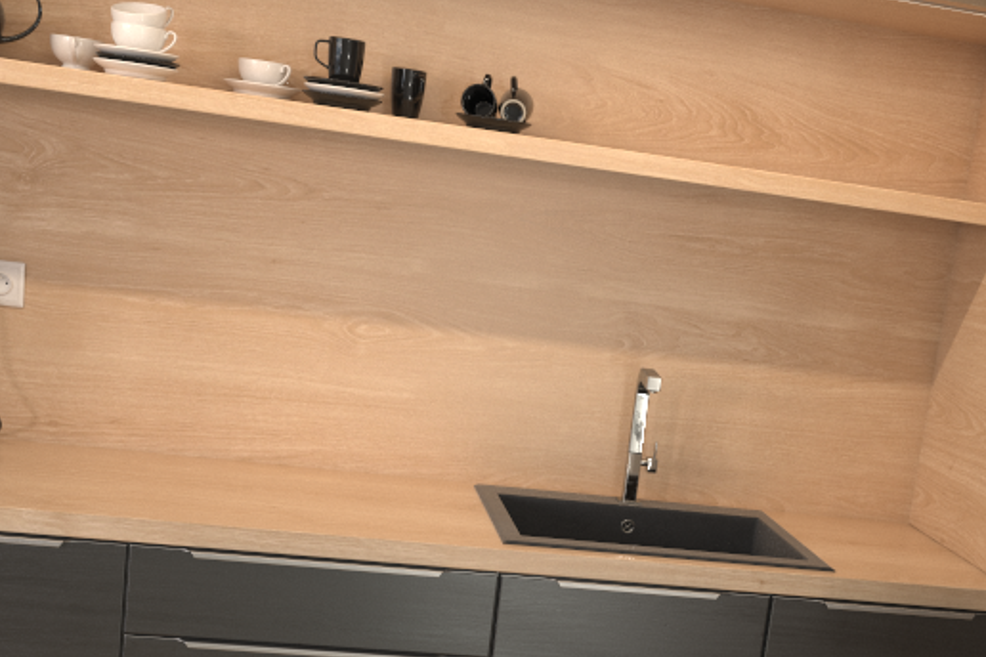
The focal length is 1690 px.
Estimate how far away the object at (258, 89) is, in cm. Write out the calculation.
Edge pixels: (224, 83), (304, 96)
Physical size ≈ 15.1 cm
Apparent size = √((304 − 224)² + (96 − 83)²) = 81 px
Distance from the camera = focal length × physical size ÷ apparent size = 1690 × 15.1 ÷ 81 = 315.0 cm
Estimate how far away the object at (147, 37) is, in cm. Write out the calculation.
Edge pixels: (111, 29), (175, 39)
Physical size ≈ 11.4 cm
Apparent size = √((175 − 111)² + (39 − 29)²) = 65 px
Distance from the camera = focal length × physical size ÷ apparent size = 1690 × 11.4 ÷ 65 = 296.4 cm
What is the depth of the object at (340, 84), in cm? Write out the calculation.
Edge pixels: (304, 83), (382, 87)
Physical size ≈ 14.5 cm
Apparent size = √((382 − 304)² + (87 − 83)²) = 78 px
Distance from the camera = focal length × physical size ÷ apparent size = 1690 × 14.5 ÷ 78 = 314.2 cm
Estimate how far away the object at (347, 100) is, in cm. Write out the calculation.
Edge pixels: (306, 96), (381, 100)
Physical size ≈ 13.9 cm
Apparent size = √((381 − 306)² + (100 − 96)²) = 75 px
Distance from the camera = focal length × physical size ÷ apparent size = 1690 × 13.9 ÷ 75 = 313.2 cm
